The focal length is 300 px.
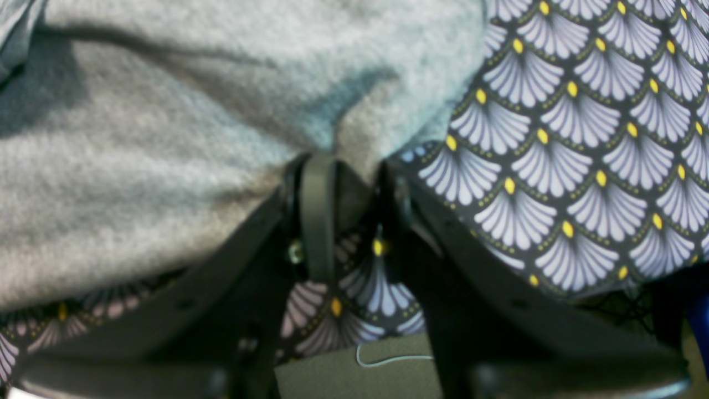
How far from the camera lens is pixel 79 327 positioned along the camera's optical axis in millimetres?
122

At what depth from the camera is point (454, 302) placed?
7.0 centimetres

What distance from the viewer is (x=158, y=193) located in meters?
0.11

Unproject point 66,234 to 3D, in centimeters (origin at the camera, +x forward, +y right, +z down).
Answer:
(10.5, -10.2, 1.2)

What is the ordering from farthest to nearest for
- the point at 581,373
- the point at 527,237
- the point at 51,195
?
the point at 527,237 > the point at 51,195 > the point at 581,373

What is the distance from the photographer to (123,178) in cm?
10.6

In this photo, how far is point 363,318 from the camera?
13.0 centimetres

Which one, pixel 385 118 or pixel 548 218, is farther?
pixel 548 218

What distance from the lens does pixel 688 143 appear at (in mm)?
155

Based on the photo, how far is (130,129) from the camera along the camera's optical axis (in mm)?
110

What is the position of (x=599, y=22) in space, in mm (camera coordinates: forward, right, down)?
(155, 126, -92)

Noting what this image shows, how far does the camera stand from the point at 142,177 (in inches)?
4.20

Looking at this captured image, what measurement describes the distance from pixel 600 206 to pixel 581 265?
0.03 m

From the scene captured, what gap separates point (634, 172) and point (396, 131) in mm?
131

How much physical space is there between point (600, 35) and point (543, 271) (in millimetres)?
126

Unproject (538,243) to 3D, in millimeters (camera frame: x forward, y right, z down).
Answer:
(142, 86, 20)

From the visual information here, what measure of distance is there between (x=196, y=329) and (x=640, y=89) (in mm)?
218

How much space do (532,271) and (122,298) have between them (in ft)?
0.57

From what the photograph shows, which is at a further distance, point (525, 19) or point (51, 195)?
point (525, 19)

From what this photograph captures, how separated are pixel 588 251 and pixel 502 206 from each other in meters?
0.05

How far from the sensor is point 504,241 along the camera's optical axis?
0.14 metres

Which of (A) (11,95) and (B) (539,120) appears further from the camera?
(B) (539,120)

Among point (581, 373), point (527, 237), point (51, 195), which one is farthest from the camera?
point (527, 237)
